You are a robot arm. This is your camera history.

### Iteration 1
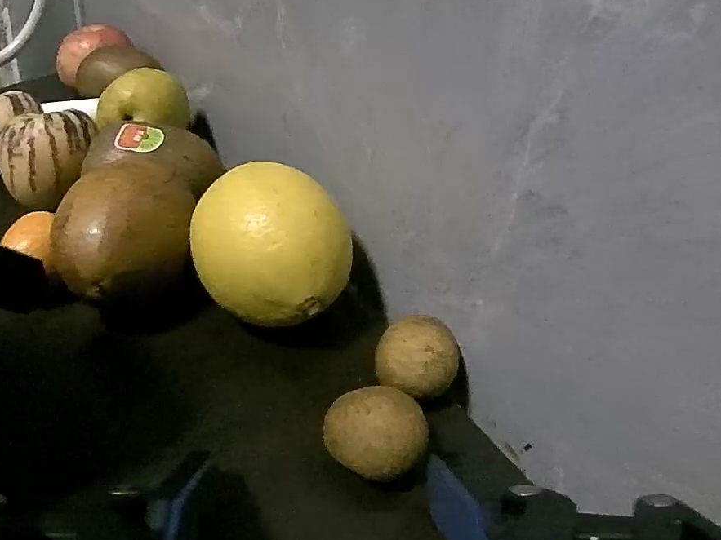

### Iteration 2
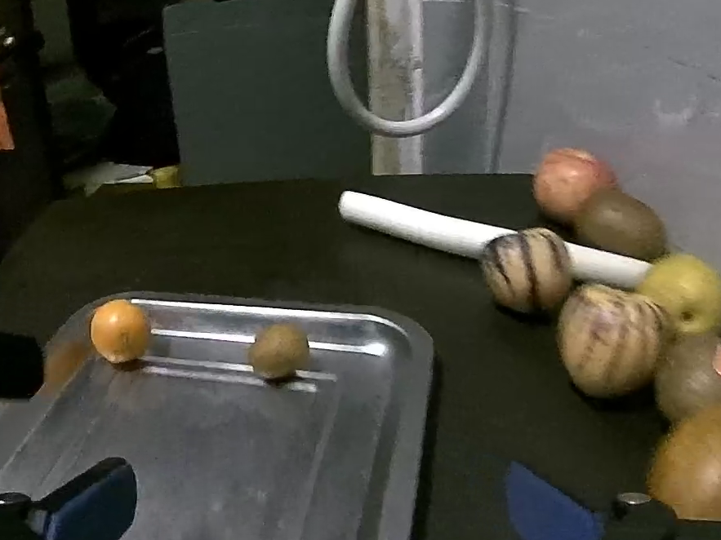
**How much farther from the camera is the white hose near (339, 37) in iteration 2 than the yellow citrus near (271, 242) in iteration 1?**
38.8 cm

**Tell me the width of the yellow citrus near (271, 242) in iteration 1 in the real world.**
5.1 cm

